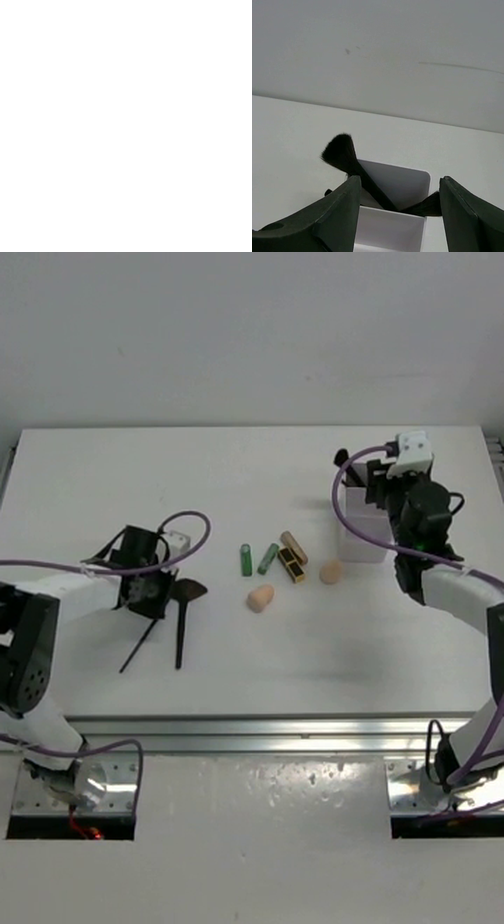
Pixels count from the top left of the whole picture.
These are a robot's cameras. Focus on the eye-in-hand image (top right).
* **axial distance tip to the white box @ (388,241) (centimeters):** 3.2
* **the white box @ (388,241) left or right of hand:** left
